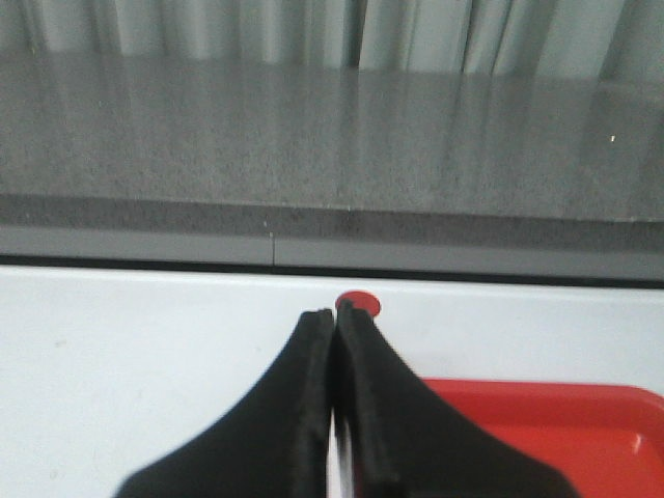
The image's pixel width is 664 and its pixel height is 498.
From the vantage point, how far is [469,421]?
70 millimetres

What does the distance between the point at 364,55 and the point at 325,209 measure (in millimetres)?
627

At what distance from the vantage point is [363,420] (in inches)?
2.85

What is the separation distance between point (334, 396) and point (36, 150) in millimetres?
635

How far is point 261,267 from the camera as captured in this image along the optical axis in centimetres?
58.5

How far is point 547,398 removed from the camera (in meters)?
0.411

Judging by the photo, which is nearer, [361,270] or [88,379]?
[88,379]

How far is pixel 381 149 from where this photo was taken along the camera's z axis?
0.670 meters

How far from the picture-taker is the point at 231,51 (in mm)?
1082

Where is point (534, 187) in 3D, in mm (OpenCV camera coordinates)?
(232, -44, 587)

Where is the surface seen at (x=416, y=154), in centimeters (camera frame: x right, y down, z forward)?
(10.9, -9.4, 66.4)

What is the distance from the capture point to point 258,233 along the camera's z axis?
21.50 inches

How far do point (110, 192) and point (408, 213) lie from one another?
312 mm

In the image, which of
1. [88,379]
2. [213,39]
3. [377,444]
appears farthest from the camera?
[213,39]

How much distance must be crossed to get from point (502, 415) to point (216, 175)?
381mm

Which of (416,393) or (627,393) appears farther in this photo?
(627,393)

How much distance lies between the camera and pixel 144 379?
1.460 ft

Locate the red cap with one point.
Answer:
(358, 303)
